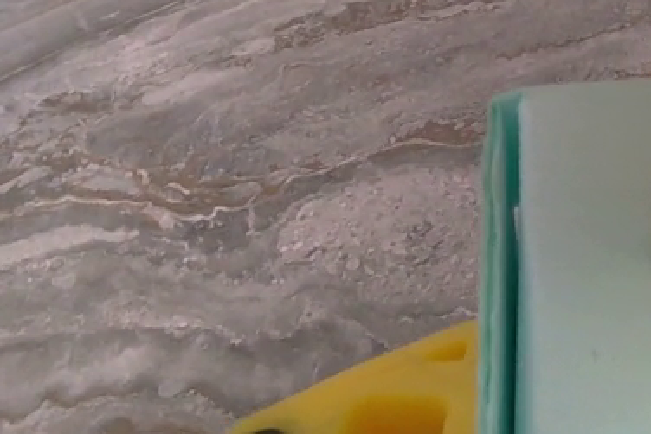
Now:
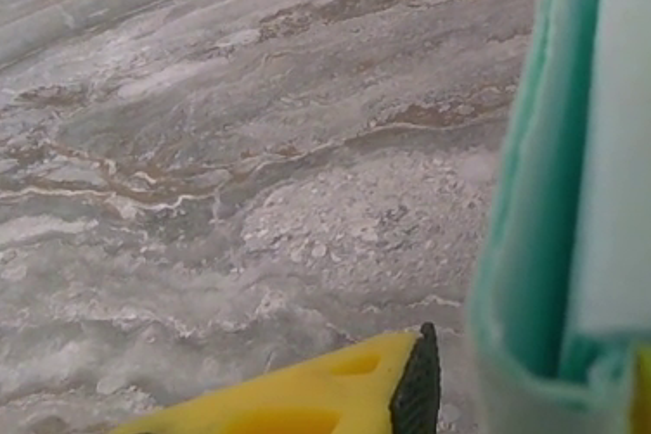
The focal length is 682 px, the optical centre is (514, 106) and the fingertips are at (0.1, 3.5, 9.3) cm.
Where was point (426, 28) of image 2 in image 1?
[437, 43]
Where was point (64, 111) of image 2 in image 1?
[90, 118]
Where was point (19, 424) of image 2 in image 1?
[91, 424]
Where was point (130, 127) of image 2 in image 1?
[158, 136]
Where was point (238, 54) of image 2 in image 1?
[255, 64]
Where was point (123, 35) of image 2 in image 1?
[139, 40]
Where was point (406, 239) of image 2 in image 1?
[432, 253]
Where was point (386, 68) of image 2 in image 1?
[401, 83]
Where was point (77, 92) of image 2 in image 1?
[100, 99]
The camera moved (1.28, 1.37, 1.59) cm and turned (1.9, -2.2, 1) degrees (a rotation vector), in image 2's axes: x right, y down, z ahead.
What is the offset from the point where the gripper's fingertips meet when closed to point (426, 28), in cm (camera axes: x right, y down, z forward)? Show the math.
Match in image 1: (437, 43)
Lens distortion: small
Without the rotation = (437, 43) rotated by (-1.9, 2.2, -1) degrees = (463, 67)
Parallax in y = 67 - 28 = 39 px
Pixels from centre = 67 - 106 = -39 px
Depth = (focal length * move down - pixels from centre * move ahead) / parallax = (682 * 1.37 - (-39) * 1.59) / 39 = (934.34 - (-62.01)) / 39 = 996.35 / 39 = 25.5 cm
Right of the camera = (x - centre x) * depth / focal length = (426 - 514) * 25.5 / 682 = -3.3 cm
Down from the camera = (y - centre y) * depth / focal length = (28 - 106) * 25.5 / 682 = -2.9 cm
Offset = (right, down, depth) - fingertips = (-3.3, -2.9, 25.5) - (0.1, 3.5, 9.3) = (-3.4, -6.4, 16.2) cm
If I closed now, would that point be between the fingertips? no
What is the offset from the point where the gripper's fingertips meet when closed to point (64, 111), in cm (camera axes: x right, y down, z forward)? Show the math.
Match in image 1: (90, 118)
Lens distortion: small
Without the rotation = (90, 118) rotated by (-1.9, 2.2, -1) degrees = (125, 147)
Parallax in x = 125 - 64 = 61 px
Pixels from centre = 125 - 514 = -389 px
Depth = (focal length * move right - pixels from centre * move ahead) / parallax = (682 * 1.28 - (-389) * 1.59) / 61 = (872.96 - (-618.51)) / 61 = 1491.47 / 61 = 24.5 cm
Right of the camera ≈ -16.4 cm
Down from the camera ≈ 0.2 cm
Offset = (right, down, depth) - fingertips = (-16.4, 0.2, 24.5) - (0.1, 3.5, 9.3) = (-16.5, -3.3, 15.2) cm
If I closed now, would that point be between the fingertips? no
